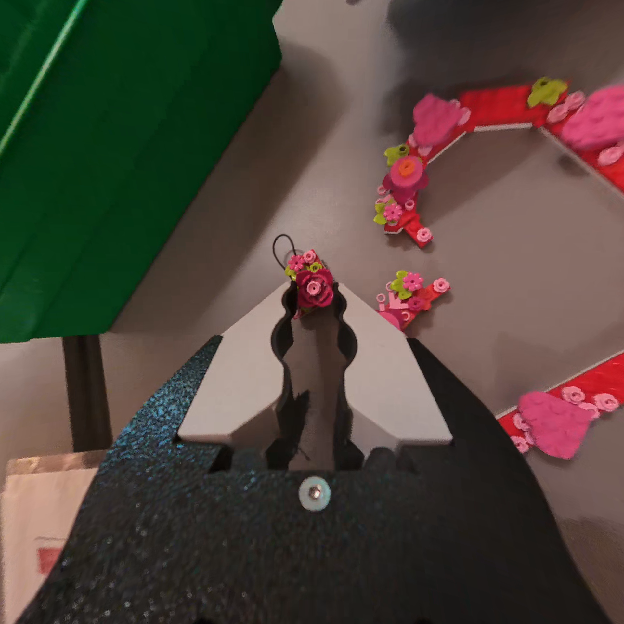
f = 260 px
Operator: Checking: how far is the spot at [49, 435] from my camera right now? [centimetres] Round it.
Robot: 24
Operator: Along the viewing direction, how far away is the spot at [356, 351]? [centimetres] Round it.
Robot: 9
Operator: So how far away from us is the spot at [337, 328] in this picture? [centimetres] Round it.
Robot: 17
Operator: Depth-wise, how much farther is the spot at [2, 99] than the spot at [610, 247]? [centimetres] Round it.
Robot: 10
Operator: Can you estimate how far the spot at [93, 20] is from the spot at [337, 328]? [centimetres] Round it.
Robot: 18
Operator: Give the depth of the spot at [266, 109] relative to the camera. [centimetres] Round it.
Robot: 20
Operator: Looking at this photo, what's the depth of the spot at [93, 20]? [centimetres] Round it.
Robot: 11
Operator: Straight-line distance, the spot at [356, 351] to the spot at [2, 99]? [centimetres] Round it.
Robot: 37
